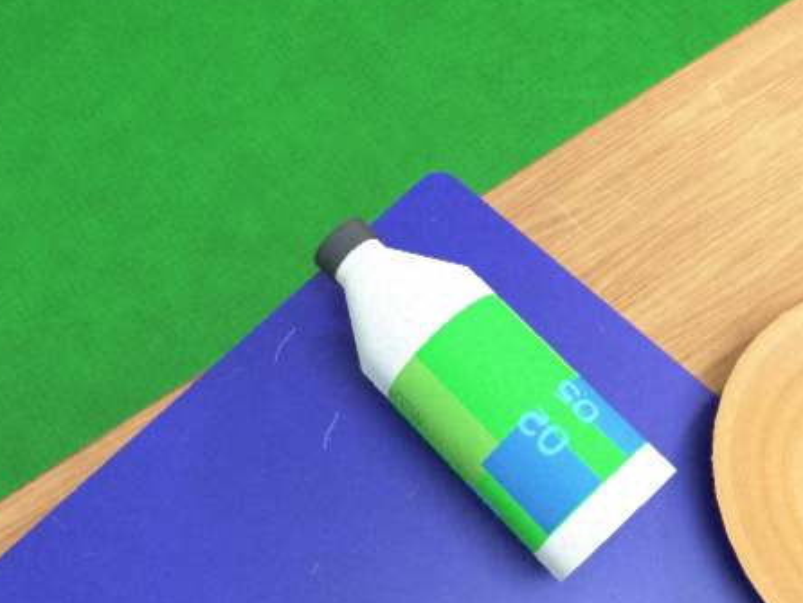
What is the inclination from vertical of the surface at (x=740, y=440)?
65°
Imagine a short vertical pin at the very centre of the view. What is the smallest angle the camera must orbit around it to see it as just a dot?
23°
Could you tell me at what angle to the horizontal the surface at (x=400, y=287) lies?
31°
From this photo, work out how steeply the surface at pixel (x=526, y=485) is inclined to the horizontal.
43°
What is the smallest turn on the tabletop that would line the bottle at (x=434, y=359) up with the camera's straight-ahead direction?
46°
